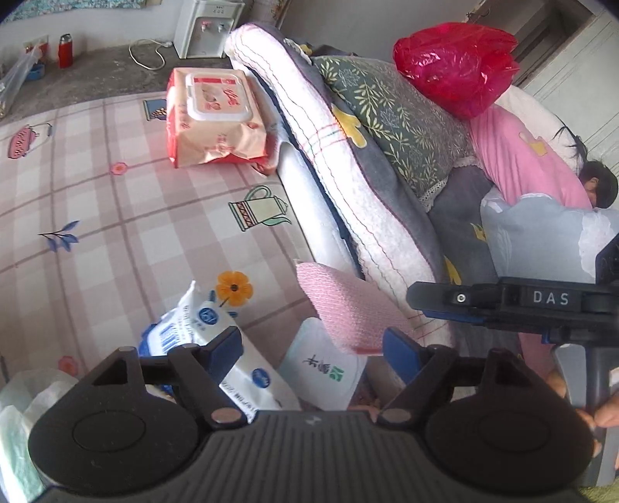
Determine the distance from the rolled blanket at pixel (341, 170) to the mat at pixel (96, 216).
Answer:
roughly 27.2 centimeters
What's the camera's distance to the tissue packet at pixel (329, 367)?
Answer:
roughly 21.3 centimeters
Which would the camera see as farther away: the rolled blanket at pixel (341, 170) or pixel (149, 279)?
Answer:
the rolled blanket at pixel (341, 170)
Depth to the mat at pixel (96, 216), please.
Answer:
roughly 23.4 centimeters
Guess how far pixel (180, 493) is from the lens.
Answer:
roughly 3.4 centimeters
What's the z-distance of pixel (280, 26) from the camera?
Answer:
roughly 125.7 centimeters
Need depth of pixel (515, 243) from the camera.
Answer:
roughly 38.3 centimeters
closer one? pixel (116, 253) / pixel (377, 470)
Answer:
pixel (377, 470)
